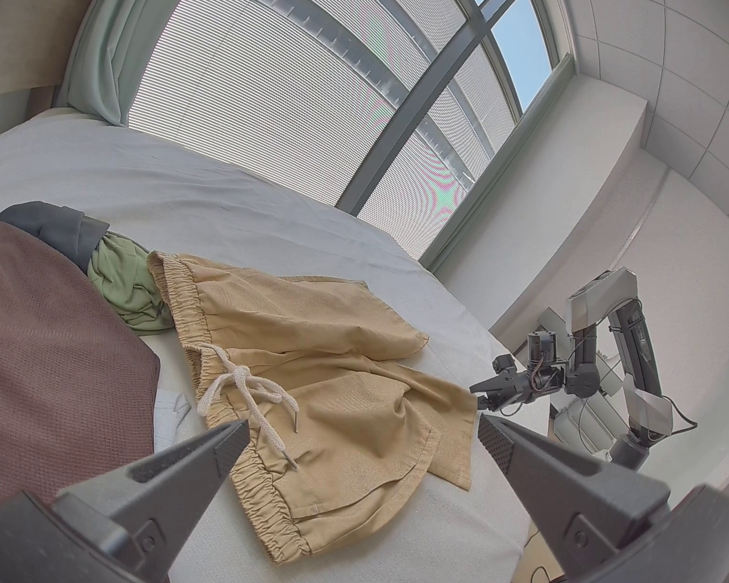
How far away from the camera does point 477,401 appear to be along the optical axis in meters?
0.418

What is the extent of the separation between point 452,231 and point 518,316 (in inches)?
45.72

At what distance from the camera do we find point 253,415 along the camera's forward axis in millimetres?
189

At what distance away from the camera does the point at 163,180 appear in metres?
0.441

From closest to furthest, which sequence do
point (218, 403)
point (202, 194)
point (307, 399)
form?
1. point (218, 403)
2. point (307, 399)
3. point (202, 194)

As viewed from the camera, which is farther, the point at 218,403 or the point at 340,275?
the point at 340,275

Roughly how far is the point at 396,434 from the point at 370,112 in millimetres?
1571

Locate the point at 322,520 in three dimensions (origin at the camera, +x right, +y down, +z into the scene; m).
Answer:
(-0.032, 0.178, 0.144)

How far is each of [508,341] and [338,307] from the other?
253.4 centimetres

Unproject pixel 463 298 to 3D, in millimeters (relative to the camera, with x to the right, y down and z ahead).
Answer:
(875, 56, 2098)

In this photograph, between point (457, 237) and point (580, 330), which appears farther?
point (457, 237)

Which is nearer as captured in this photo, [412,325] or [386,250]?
[412,325]

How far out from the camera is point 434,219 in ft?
6.613

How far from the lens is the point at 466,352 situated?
0.689m

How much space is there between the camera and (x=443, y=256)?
2.195 m

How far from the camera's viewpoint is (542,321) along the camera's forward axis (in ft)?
6.727

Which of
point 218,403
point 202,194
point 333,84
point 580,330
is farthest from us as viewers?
point 333,84

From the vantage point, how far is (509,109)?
5.313 feet

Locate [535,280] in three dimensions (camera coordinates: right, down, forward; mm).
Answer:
(1418, -102, 1798)

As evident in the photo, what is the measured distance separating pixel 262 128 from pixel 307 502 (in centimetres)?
135.7

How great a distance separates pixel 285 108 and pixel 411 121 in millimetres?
728

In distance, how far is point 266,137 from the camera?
1050 mm

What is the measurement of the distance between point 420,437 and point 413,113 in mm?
1609
